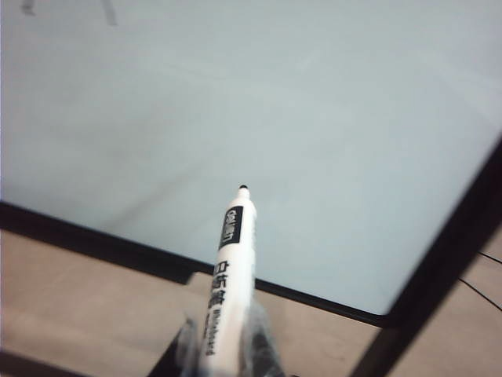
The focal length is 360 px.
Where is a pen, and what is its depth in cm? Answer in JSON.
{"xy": [229, 275], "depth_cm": 11.4}
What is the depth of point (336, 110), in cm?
28.5
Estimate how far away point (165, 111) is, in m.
0.314
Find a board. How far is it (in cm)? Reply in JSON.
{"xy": [274, 118], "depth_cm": 29.7}
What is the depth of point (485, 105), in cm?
26.3
